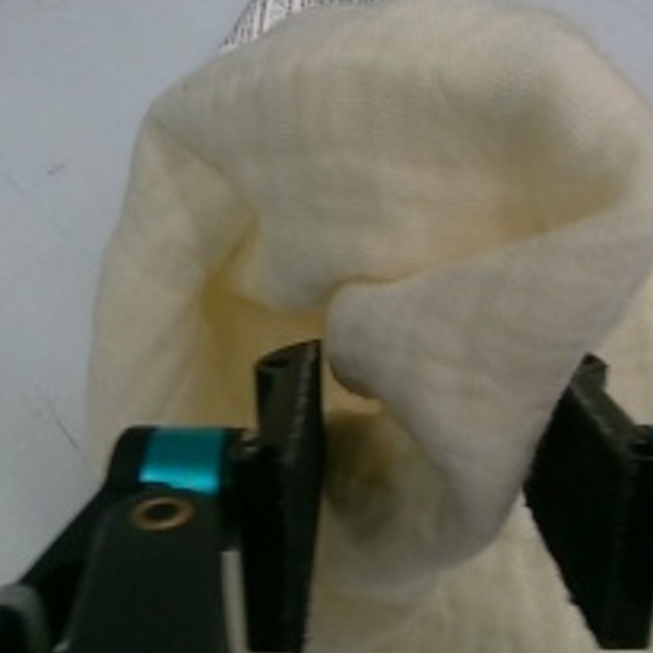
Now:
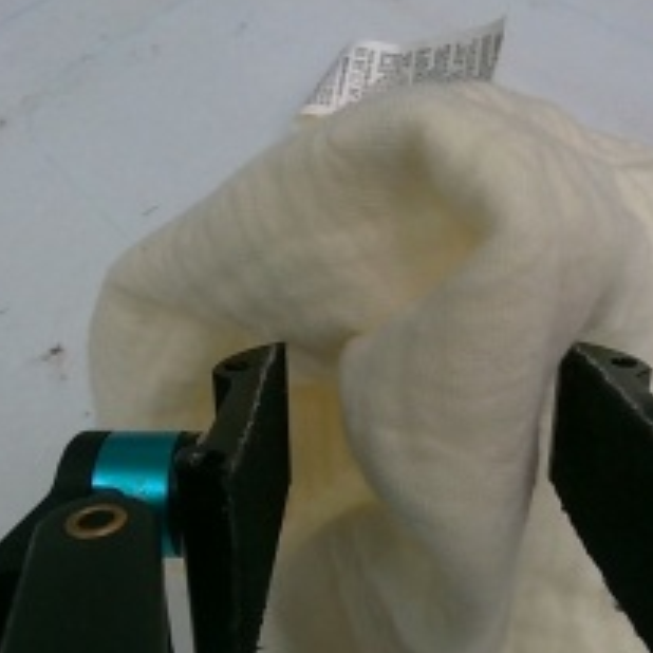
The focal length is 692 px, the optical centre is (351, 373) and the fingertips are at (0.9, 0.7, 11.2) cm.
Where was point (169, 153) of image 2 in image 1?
[77, 106]
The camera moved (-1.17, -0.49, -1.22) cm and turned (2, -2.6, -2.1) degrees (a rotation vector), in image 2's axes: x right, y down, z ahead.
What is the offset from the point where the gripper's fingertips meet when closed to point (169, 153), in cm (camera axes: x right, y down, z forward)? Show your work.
Same point in image 1: (77, 106)
Lens distortion: small
Corrected for the turn = (77, 106) rotated by (-2, 2.6, 2.1) degrees = (125, 128)
Disparity in x = 125 - 169 = -44 px
Pixels from centre = 125 - 351 = -226 px
Depth = (focal length * move right - pixels from centre * move ahead) / disparity = (692 * (-1.17) - (-226) * (-1.22)) / (-44) = (-809.64 - 275.72) / (-44) = -1085.36 / (-44) = 24.7 cm
Right of the camera = (x - centre x) * depth / focal length = (169 - 351) * 24.7 / 692 = -6.5 cm
Down from the camera = (y - centre y) * depth / focal length = (153 - 373) * 24.7 / 692 = -7.9 cm
From the fingertips = (right, down, depth) - fingertips = (-6.5, -7.9, 24.7) - (0.9, 0.7, 11.2) = (-7.4, -8.6, 13.5) cm
If I closed now, would that point be between the fingertips? no
